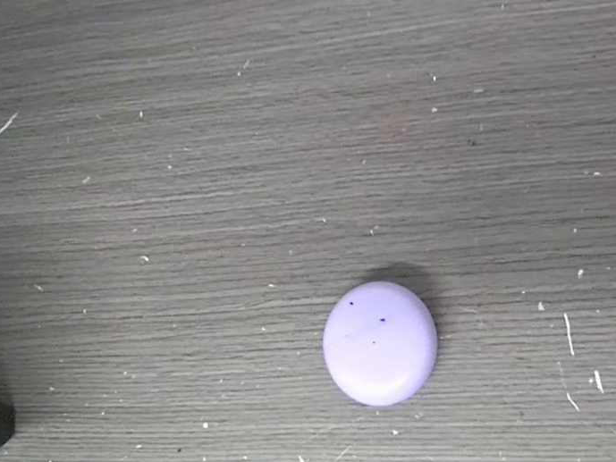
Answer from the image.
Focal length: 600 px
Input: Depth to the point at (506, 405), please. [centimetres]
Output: About 23.9 cm from the camera.
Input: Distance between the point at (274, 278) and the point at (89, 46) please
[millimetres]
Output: Estimated: 161 mm.
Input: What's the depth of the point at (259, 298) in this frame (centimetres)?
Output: 29.0 cm.
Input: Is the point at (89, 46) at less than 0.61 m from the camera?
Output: Yes
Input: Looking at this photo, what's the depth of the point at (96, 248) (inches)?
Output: Close to 12.9 in.
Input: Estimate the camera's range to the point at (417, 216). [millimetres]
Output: It's 270 mm away.
